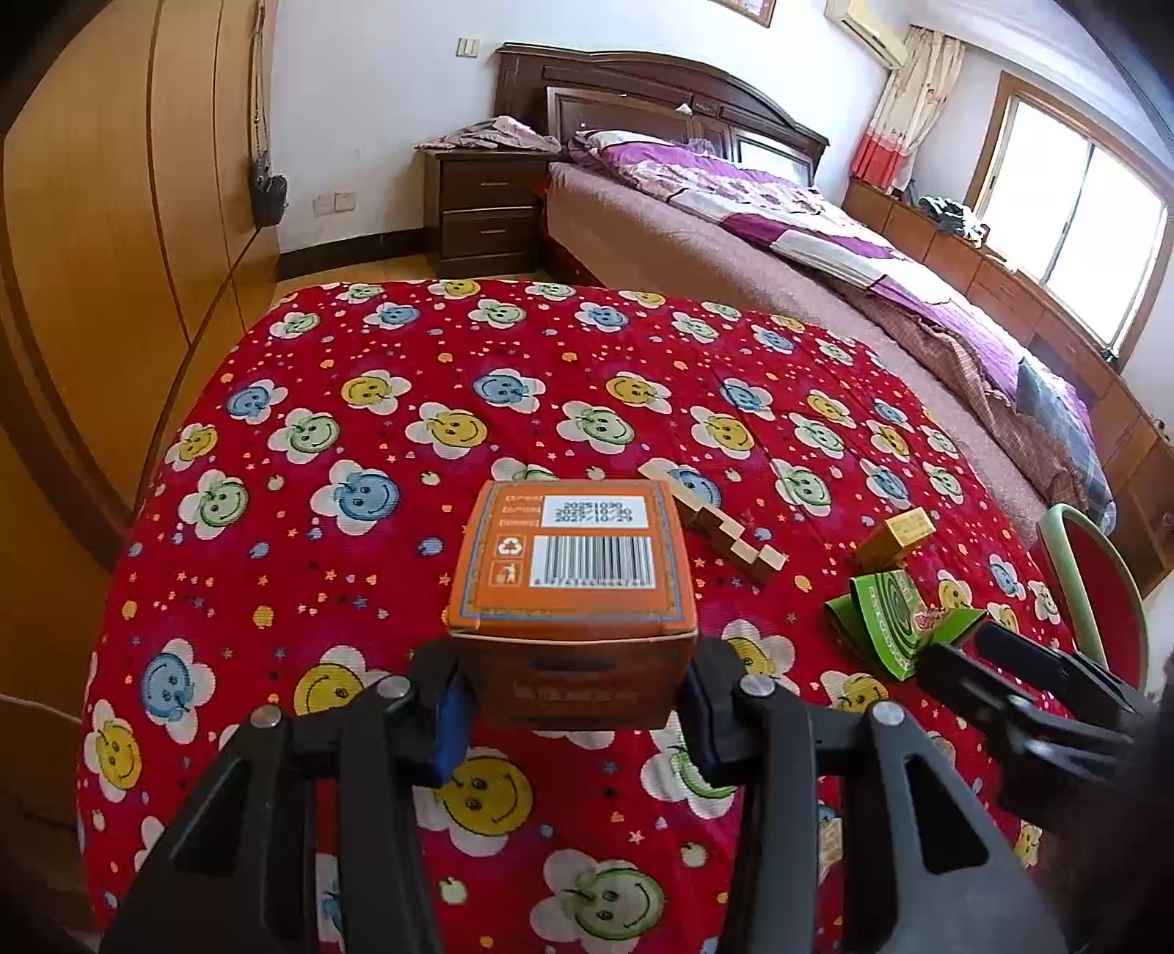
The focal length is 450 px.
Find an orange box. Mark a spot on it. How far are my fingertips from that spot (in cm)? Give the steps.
Where the fingertips would meet: at (581, 603), depth ≈ 13.1 cm
Orange box: at (572, 614), depth ≈ 7.5 cm
Forward = object depth − fingertip depth = 7.5 − 13.1 = -5.6 cm
Right of the fingertips ≈ -0.1 cm
Down from the fingertips ≈ -1.3 cm
Distance = √(forward² + right² + down²) = √((-5.6)² + (-0.1)² + (-1.3)²) = 5.7 cm
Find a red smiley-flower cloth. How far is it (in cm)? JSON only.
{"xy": [287, 564], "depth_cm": 14.6}
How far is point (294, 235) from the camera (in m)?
1.344
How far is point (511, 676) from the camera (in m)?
0.081
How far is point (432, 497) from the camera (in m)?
0.181
